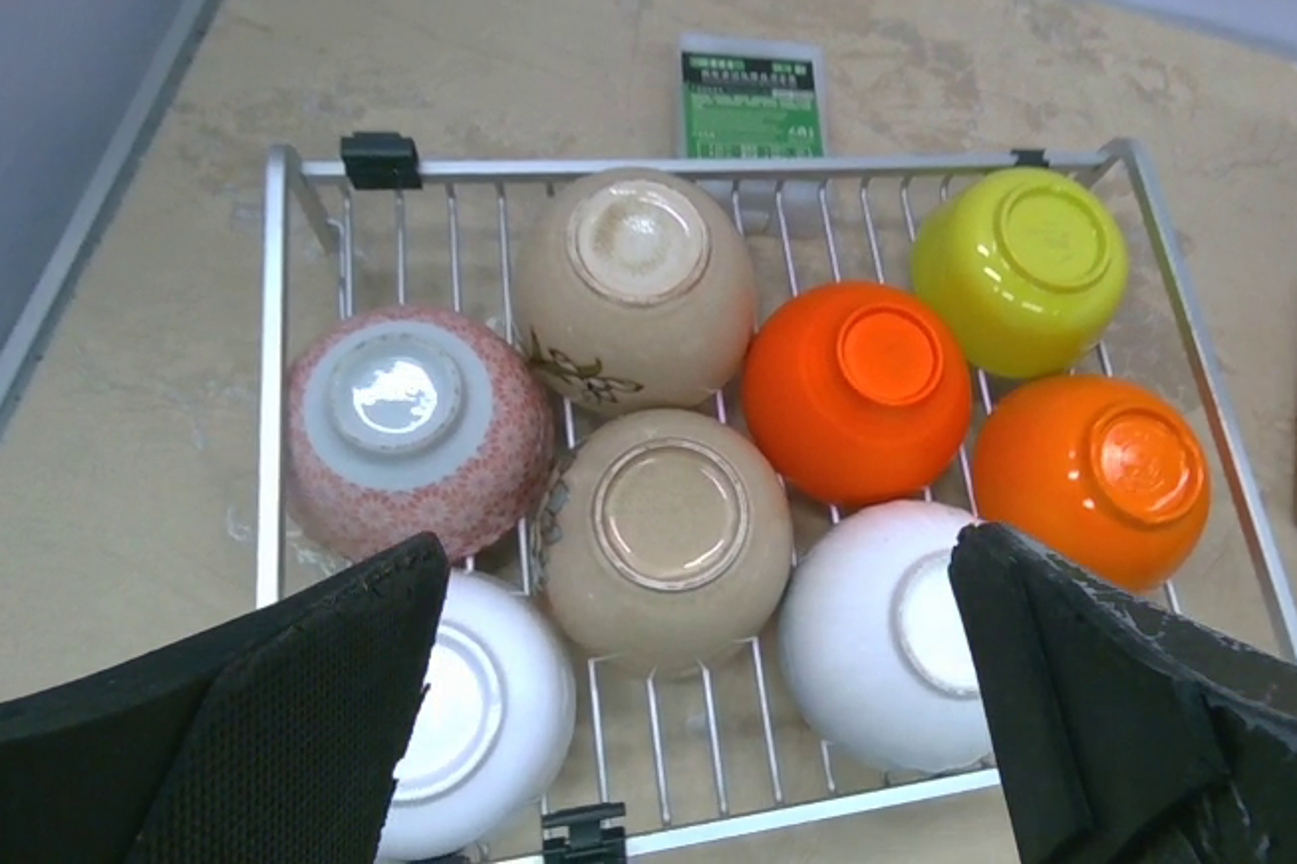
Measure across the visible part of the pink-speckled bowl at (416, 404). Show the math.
Physical size ≈ 9.8 cm
Edge pixels: (286, 431), (550, 436)
Apparent size = √((550 − 286)² + (436 − 431)²) = 264 px
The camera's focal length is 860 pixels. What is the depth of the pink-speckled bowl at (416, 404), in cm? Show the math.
Distance from the camera = focal length × physical size / apparent size = 860 × 9.8 / 264 = 31.9 cm
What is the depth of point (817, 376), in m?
0.37
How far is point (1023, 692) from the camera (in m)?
0.12
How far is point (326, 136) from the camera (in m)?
0.46
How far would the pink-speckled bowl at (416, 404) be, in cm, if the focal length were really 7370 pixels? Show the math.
Distance from the camera = focal length × physical size / apparent size = 7370 × 9.8 / 264 = 273.6 cm
